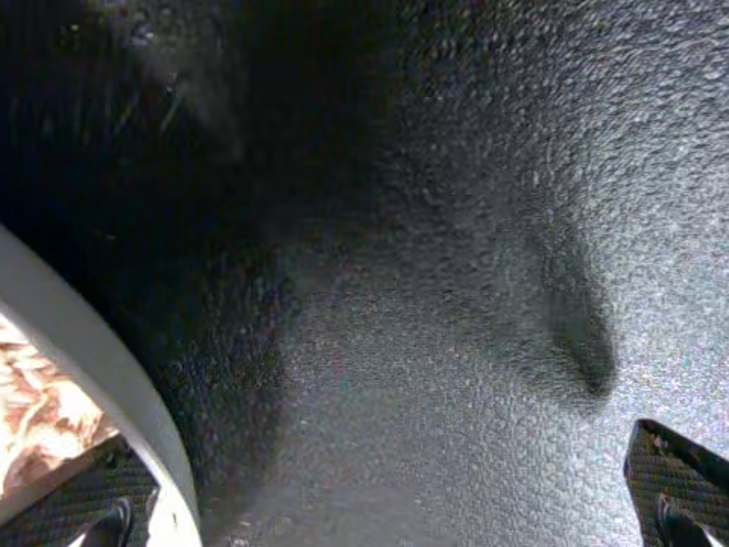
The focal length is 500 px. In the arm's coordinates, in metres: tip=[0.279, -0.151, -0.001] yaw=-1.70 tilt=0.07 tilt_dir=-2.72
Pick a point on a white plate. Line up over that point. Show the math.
White plate: at (78, 350)
Going straight down, the gripper lands at: (391, 420)
Error right in the image: about -0.045 m
Error up in the image: about 0.033 m
Image right, in the arm's axes = (cos(yaw), sin(yaw)) = (cos(-1.70), sin(-1.70)) = (-0.129, -0.992)
Image up, in the arm's axes = (-sin(yaw), cos(yaw)) = (0.992, -0.129)
Move = error right * image right + error up * image up = -0.045 * (-0.129, -0.992) + 0.033 * (0.992, -0.129) = (0.039, 0.040) m
New position = tip + move = (0.279, -0.151) + (0.039, 0.040) = (0.318, -0.111) m
Distance to move = sqrt(0.039^2 + 0.040^2) = 0.056 m
Already lined up (within 0.02 m)? 0.056 >= 0.02, so no
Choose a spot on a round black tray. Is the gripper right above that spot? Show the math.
Round black tray: at (520, 228)
Going straight down, the gripper lands at: (391, 420)
Error right in the image: about 0.021 m
Error up in the image: about 0.043 m
Image right, in the arm's axes = (cos(yaw), sin(yaw)) = (cos(-1.70), sin(-1.70)) = (-0.129, -0.992)
Image up, in the arm's axes = (-sin(yaw), cos(yaw)) = (0.992, -0.129)
Move = error right * image right + error up * image up = 0.021 * (-0.129, -0.992) + 0.043 * (0.992, -0.129) = (0.040, -0.026) m
New position = tip + move = (0.279, -0.151) + (0.040, -0.026) = (0.319, -0.177) m
Distance to move = sqrt(0.040^2 + (-0.026)^2) = 0.048 m
Lined up (within 0.02 m)? 0.048 >= 0.02, so no
